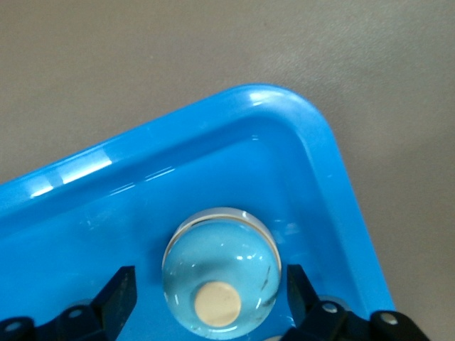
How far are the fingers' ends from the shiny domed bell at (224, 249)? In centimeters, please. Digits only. 4.7
